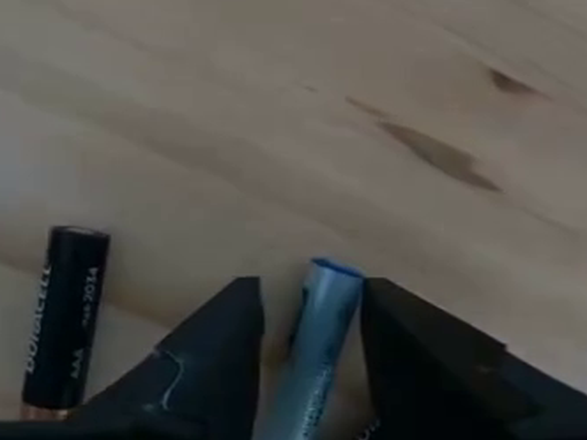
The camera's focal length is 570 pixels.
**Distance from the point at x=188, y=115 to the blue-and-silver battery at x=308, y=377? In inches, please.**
2.0 in

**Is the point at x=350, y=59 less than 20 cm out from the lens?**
yes

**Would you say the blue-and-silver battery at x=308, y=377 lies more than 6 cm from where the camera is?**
yes

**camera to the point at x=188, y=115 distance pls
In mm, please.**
99 mm

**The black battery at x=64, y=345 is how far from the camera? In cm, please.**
9.3 cm

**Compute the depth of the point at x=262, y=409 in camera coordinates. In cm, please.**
10.7 cm

